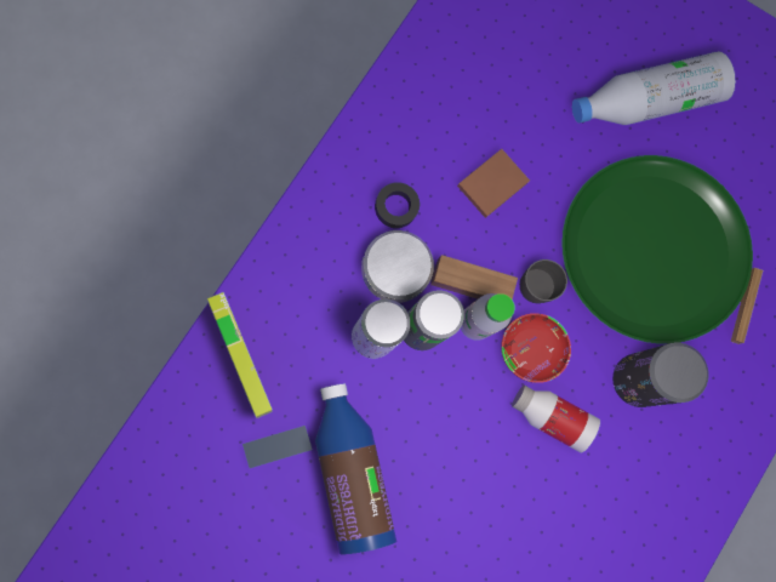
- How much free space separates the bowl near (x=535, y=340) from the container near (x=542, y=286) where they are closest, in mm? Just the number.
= 14
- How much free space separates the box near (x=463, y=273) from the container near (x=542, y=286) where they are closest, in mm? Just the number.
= 6
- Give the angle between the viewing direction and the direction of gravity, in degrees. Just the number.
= 12
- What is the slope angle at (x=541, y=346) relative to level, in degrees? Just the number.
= 0
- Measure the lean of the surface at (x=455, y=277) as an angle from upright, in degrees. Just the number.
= 90
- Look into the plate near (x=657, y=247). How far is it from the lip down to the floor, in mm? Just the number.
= 14
